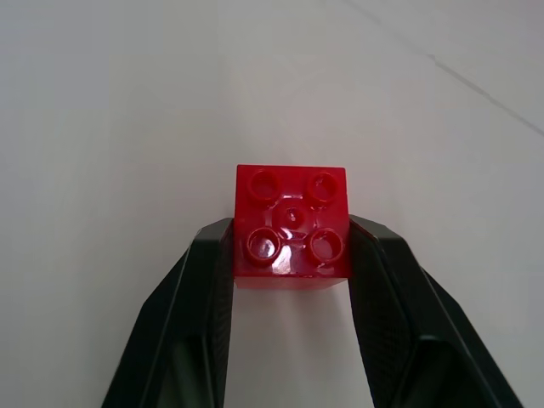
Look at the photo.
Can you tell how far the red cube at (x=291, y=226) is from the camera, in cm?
9.0cm
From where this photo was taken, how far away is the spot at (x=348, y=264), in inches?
3.4in
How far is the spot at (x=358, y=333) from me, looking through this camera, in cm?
8.3cm
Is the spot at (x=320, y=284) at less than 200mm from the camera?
yes
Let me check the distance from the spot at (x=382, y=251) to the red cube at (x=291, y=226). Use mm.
27mm
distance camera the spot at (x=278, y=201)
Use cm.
9.1cm
